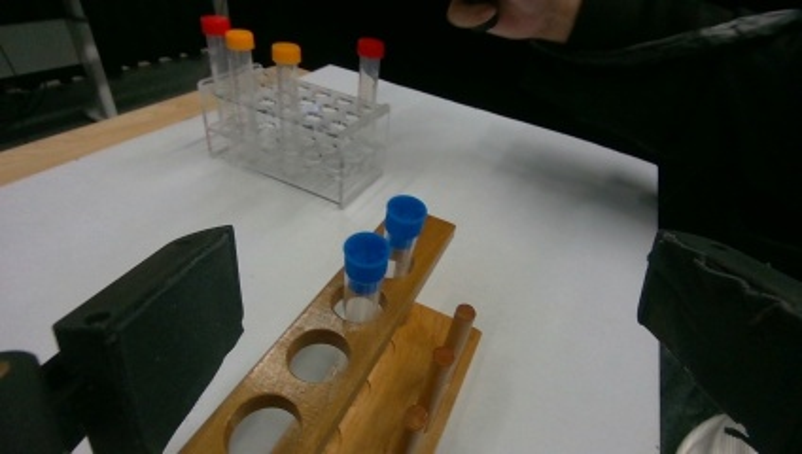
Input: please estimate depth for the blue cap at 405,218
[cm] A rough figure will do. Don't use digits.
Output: Sixteen centimetres.
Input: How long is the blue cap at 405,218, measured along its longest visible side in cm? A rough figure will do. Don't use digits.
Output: Two centimetres.
